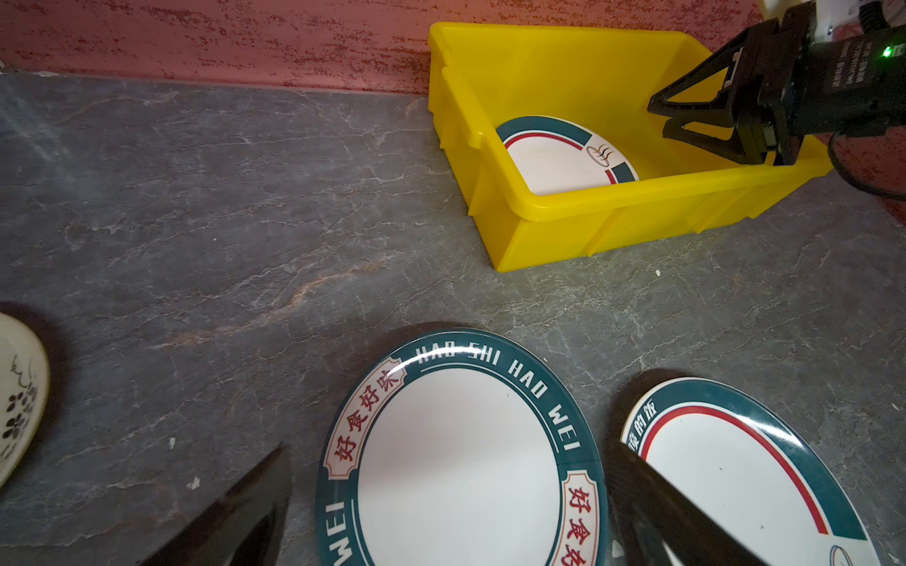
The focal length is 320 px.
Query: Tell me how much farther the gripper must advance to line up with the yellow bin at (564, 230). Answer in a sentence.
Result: The axial distance from the jaws to the yellow bin at (564, 230) is 7.4 inches.
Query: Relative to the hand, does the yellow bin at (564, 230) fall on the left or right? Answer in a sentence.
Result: The yellow bin at (564, 230) is positioned to the gripper's right.
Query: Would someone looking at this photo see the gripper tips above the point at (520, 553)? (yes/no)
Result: Yes.
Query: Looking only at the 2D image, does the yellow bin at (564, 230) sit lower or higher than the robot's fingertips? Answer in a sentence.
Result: In the 2D image, the yellow bin at (564, 230) appears higher than the robot's fingertips.
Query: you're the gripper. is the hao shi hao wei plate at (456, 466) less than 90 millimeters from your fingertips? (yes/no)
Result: no
